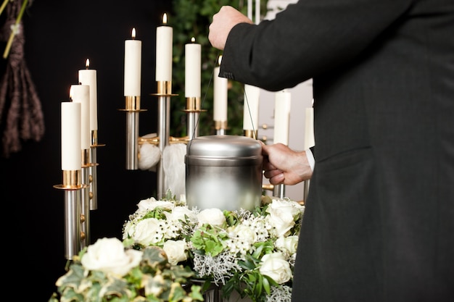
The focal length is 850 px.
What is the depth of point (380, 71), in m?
1.673
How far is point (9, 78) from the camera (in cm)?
247.0
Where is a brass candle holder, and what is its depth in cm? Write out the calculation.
Location: (162, 127)
Edge pixels: (159, 197), (165, 81)
Span in pixels = √((165 - 159)² + (197 - 81)²) = 116 px
Actual span ≈ 32.0 cm
Distance = focal length · actual span / span in pixels = 850 · 32.0 / 116 = 234.5 cm
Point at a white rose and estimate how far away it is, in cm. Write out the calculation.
Location: (110, 257)
Edge pixels: (83, 255), (141, 259)
Span in pixels = √((141 - 83)² + (259 - 255)²) = 58 px
Actual span ≈ 10.6 cm
Distance = focal length · actual span / span in pixels = 850 · 10.6 / 58 = 155.3 cm
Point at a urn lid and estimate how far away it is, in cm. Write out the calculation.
Location: (224, 147)
Edge pixels: (186, 147), (261, 147)
Span in pixels = 261 - 186 = 75 px
Actual span ≈ 17.3 cm
Distance = focal length · actual span / span in pixels = 850 · 17.3 / 75 = 196.1 cm
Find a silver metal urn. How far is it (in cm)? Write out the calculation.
Location: (223, 172)
Edge pixels: (186, 172), (261, 173)
Span in pixels = √((261 - 186)² + (173 - 172)²) = 75 px
Actual span ≈ 17.5 cm
Distance = focal length · actual span / span in pixels = 850 · 17.5 / 75 = 198.3 cm
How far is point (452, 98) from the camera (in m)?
1.660
